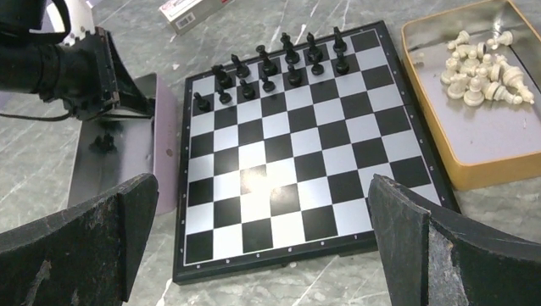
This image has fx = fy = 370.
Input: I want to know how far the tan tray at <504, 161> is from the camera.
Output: 30.2 cm.
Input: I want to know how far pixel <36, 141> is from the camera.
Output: 58.6 cm.
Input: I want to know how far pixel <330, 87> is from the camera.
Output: 43.5 cm.
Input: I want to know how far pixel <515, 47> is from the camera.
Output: 39.4 cm.
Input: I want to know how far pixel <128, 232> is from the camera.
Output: 12.3 cm.
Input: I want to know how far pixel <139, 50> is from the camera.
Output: 62.6 cm.
